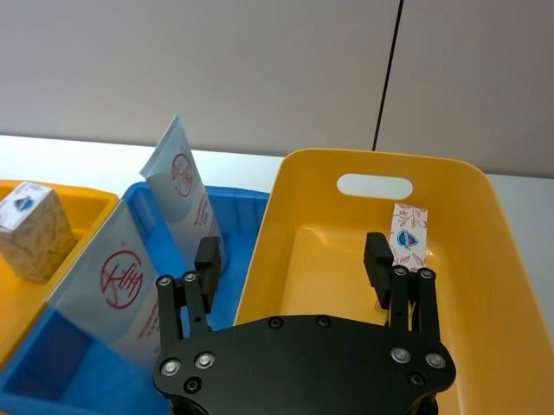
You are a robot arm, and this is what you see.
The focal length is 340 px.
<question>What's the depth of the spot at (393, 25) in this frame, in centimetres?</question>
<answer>Approximately 36.6 centimetres.</answer>
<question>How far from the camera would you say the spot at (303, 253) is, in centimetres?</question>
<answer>I'd say 38.2 centimetres.</answer>
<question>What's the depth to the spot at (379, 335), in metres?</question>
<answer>Around 0.116 metres.</answer>
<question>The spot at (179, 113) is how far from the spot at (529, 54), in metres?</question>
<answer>About 0.441 metres apart.</answer>
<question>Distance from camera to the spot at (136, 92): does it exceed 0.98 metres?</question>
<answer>Nope.</answer>
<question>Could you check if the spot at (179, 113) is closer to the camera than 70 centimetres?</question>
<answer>Yep.</answer>
